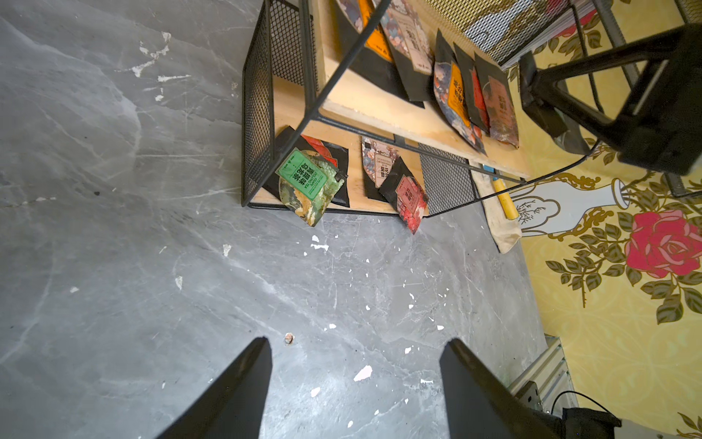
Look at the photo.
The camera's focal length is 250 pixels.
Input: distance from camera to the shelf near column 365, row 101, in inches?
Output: 5.8 inches
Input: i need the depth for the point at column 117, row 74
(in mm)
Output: 217 millimeters
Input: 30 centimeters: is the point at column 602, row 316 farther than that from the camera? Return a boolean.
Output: true
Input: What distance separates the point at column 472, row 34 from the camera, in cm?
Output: 64.8 centimeters
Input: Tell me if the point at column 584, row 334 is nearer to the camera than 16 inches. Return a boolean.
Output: false
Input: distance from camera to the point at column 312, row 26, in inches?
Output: 5.8 inches
